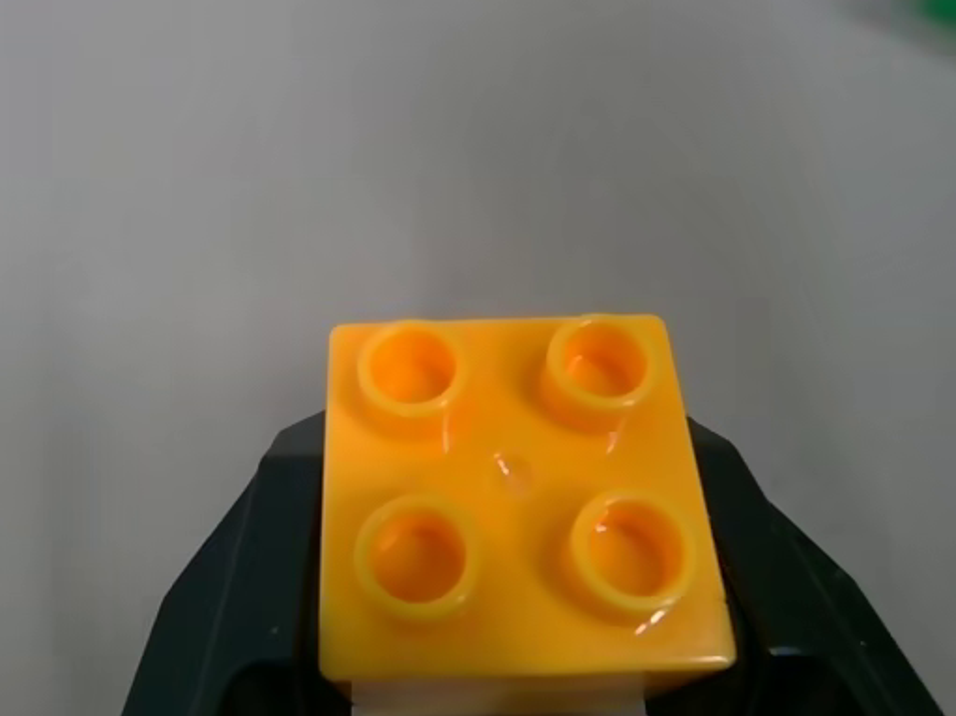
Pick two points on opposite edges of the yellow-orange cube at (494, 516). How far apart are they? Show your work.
Actual size ≈ 3.5 cm
Opposite edges: (323, 521), (704, 510)
Size in pixels = √((704 - 323)² + (521 - 510)²) = 381 px
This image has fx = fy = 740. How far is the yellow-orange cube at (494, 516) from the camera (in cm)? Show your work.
Depth = focal length × actual size / size in pixels = 740 × 3.5 / 381 = 6.8 cm
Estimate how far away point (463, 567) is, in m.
0.062
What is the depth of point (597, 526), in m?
0.064
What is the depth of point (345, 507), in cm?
6.7
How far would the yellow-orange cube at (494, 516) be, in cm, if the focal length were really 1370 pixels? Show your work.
Depth = focal length × actual size / size in pixels = 1370 × 3.5 / 381 = 12.6 cm
